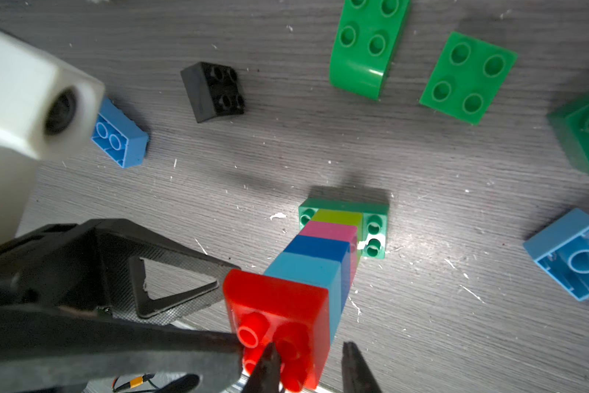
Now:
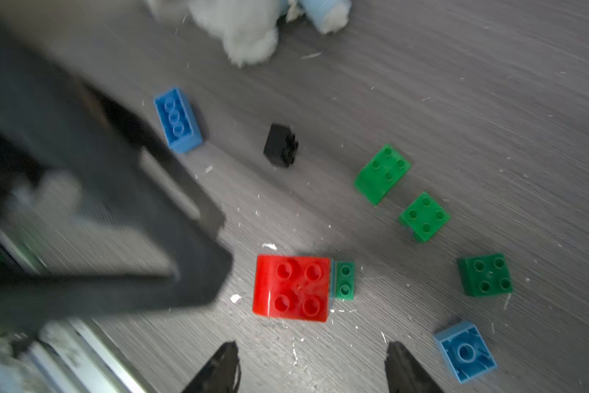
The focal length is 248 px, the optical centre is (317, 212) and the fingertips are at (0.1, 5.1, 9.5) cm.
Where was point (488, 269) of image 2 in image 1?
out of view
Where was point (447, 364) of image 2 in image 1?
[553, 281]
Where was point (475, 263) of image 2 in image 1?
out of view
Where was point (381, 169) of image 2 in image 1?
[360, 40]
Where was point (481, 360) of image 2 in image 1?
out of view
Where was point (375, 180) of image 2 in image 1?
[359, 63]
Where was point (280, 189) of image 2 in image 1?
[251, 145]
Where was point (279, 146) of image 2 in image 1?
[205, 97]
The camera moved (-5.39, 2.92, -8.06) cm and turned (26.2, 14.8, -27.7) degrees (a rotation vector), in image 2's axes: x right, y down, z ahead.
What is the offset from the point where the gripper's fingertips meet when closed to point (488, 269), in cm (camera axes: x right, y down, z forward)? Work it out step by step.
In image 1: out of view, so can't triangulate
Depth ≈ 20.9 cm
Right of the camera ≈ 14.5 cm
Down from the camera ≈ 4.5 cm
From the fingertips = (right, down, depth) - fingertips = (14.5, 4.5, 20.9) - (0.1, 5.1, 9.5) = (14.4, -0.6, 11.4) cm
If I closed now, would that point be between the fingertips? no
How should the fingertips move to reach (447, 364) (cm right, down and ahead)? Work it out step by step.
In image 1: (553, 281)
Lens distortion: small
Without the rotation = (553, 281) rotated by (-26.2, -14.8, 27.7) degrees = (422, 516)
Parallax in y = 516 - 364 = 152 px
Pixels from centre = 516 - 212 = 304 px
Depth = (focal length × move down - pixels from centre × move ahead) / parallax = (248 × 2.92 - 304 × (-8.06)) / 152 = (724.16 - (-2450.24)) / 152 = 3174.4 / 152 = 20.9 cm
Right of the camera ≈ 11.1 cm
Down from the camera ≈ 11.9 cm
From the fingertips = (right, down, depth) - fingertips = (11.1, 11.9, 20.9) - (0.1, 5.1, 9.5) = (11.0, 6.8, 11.4) cm
If I closed now, would that point be between the fingertips? no
